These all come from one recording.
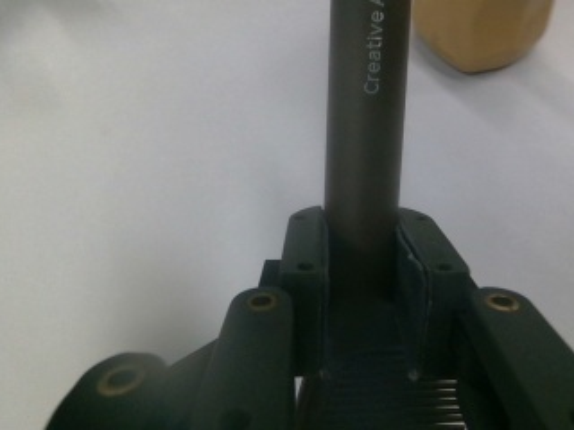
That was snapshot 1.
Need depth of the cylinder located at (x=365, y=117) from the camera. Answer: It's roughly 2.8 inches from the lens.
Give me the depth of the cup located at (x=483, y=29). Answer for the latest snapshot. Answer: Close to 8.2 inches.
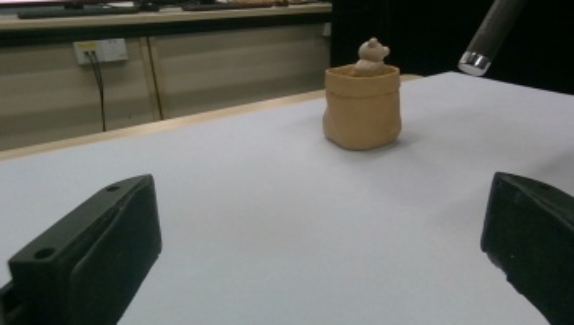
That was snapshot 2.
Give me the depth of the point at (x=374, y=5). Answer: Roughly 55.5 inches.
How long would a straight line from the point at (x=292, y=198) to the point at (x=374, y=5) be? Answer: Somewhere around 53.0 inches.
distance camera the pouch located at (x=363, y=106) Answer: The pouch located at (x=363, y=106) sits about 13.6 inches away.
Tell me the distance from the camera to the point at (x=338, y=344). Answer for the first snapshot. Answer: About 3.4 inches from the camera.
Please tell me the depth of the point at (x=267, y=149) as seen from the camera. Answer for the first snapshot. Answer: The camera is 9.5 inches from the point at (x=267, y=149).
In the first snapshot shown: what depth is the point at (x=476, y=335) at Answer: The depth is 2.4 inches.
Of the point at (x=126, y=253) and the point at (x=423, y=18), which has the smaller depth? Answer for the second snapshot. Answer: The point at (x=126, y=253), I think.
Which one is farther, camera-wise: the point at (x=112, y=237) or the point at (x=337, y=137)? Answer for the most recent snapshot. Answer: the point at (x=337, y=137)
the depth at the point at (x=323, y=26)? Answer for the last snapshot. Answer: It's roughly 67.9 inches from the lens.
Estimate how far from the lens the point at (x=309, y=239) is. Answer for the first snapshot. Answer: 3.2 inches, roughly.
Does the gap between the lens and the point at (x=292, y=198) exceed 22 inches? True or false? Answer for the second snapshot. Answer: False.
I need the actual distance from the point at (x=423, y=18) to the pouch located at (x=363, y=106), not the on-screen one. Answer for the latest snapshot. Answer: I get 42.8 inches.
